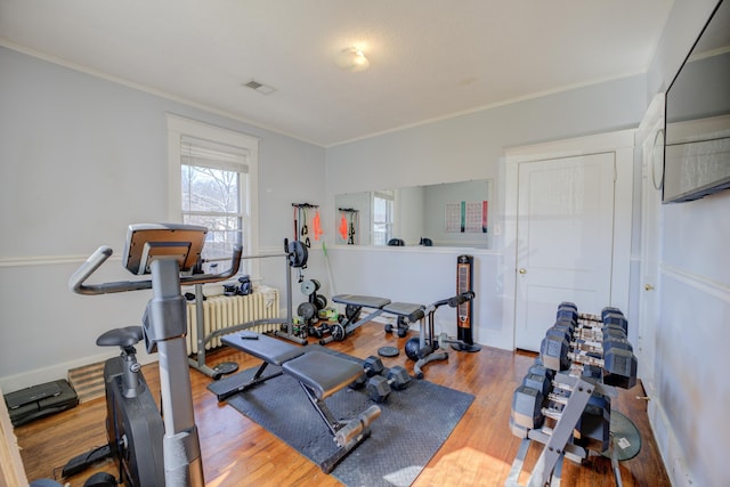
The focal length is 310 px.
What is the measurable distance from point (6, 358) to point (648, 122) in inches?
211

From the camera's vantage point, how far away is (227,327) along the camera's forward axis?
130 inches

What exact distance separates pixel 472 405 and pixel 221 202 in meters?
3.44

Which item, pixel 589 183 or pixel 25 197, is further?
pixel 589 183

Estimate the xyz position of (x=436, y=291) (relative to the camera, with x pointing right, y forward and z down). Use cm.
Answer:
(91, 399, 61)

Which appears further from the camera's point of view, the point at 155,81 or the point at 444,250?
the point at 444,250

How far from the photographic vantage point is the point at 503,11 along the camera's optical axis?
2.02 m

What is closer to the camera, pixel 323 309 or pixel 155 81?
pixel 155 81

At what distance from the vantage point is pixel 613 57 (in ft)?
8.41

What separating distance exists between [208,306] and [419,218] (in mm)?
2723

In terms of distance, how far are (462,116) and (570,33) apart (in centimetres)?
148

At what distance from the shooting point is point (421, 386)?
270 cm

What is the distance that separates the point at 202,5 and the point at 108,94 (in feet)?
5.37

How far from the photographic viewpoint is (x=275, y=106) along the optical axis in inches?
140

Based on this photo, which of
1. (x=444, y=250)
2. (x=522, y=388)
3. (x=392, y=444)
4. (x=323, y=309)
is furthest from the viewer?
(x=323, y=309)

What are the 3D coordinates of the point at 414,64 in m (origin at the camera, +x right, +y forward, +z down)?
(0.42, 2.66, -1.53)

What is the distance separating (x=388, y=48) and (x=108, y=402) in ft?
9.94

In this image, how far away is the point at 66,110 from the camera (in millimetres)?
2682

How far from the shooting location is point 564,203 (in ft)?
10.3

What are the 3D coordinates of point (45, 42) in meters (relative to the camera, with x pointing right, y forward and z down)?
(-2.45, 2.39, -1.54)

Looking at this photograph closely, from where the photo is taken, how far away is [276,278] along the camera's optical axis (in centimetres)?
436

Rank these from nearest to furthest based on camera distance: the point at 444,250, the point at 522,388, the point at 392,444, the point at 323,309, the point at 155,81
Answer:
1. the point at 522,388
2. the point at 392,444
3. the point at 155,81
4. the point at 444,250
5. the point at 323,309

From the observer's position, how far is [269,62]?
2.63 meters
